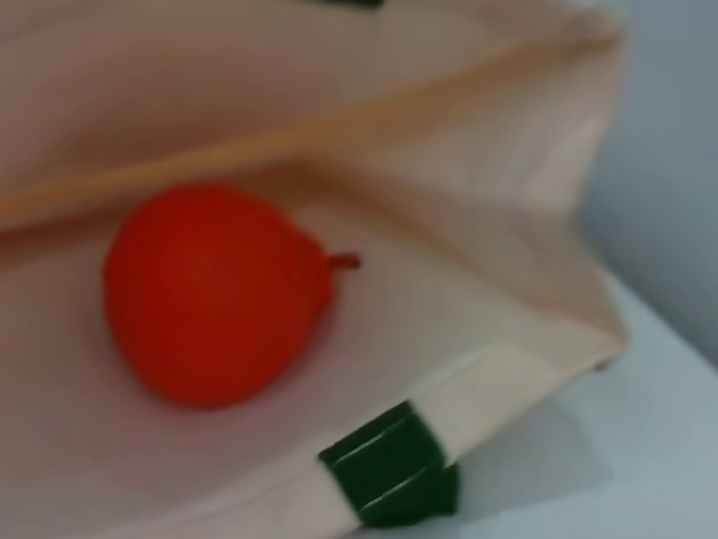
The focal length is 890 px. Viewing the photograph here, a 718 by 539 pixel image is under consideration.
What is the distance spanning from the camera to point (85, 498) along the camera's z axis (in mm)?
319

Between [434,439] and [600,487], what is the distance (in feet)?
0.27

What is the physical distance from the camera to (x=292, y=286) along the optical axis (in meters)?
0.35

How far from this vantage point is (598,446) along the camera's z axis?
1.224 ft

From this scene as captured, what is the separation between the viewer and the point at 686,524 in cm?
34.5

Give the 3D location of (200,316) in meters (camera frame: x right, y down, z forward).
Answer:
(-0.059, 0.017, 0.332)

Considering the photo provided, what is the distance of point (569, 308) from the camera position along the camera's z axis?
0.35m

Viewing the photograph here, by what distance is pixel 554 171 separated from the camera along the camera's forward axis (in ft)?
1.17

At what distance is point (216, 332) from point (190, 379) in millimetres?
22

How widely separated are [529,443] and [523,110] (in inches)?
5.32

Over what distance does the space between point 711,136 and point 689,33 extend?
1.92 inches

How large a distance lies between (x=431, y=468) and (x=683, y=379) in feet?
0.51

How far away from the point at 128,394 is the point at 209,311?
0.179 ft

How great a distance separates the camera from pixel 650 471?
1.196 ft

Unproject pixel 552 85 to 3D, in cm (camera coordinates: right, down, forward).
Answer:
(7.4, -7.0, 34.3)

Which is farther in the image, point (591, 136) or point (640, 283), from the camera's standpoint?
point (640, 283)

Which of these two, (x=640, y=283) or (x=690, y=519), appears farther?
(x=640, y=283)

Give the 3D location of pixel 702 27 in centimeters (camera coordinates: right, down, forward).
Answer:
(15.6, -11.0, 41.4)

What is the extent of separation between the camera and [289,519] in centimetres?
31.4

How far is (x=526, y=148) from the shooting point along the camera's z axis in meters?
0.36

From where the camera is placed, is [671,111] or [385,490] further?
[671,111]
